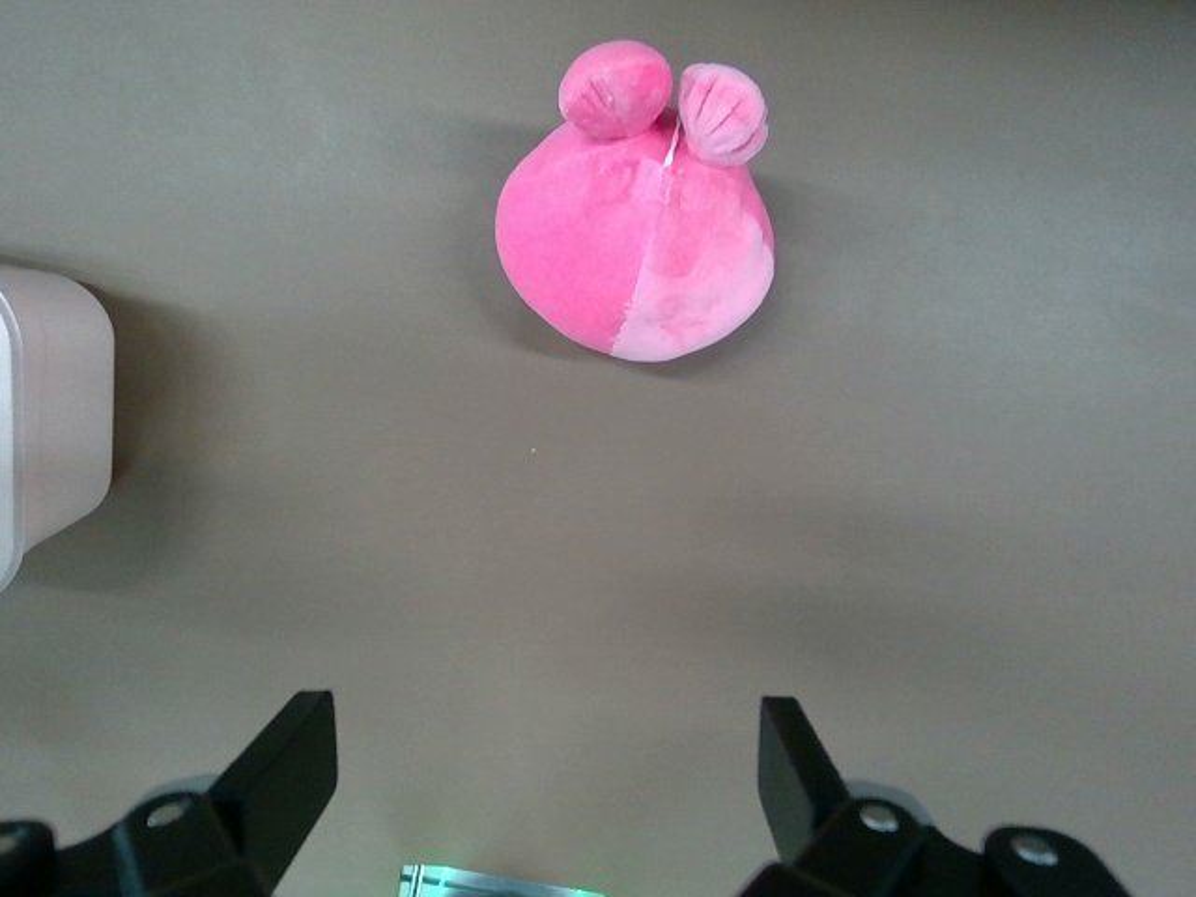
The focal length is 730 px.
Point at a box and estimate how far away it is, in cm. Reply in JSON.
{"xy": [45, 430], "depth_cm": 46.8}
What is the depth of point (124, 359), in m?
0.568
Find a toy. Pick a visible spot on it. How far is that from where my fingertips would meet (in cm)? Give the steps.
Where the fingertips would meet: pixel (555, 714), depth ~ 16.4 cm
Toy: pixel (638, 234), depth ~ 41.6 cm
Forward = object depth - fingertip depth = 41.6 - 16.4 = 25.2 cm
Right of the fingertips ~ 3.1 cm
Down from the fingertips ~ -18.5 cm
Total distance = sqrt(forward**2 + right**2 + down**2) = sqrt(25.2**2 + 3.1**2 + (-18.5)**2) = 31.4 cm
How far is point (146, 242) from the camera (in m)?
0.548
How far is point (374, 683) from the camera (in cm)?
63.3
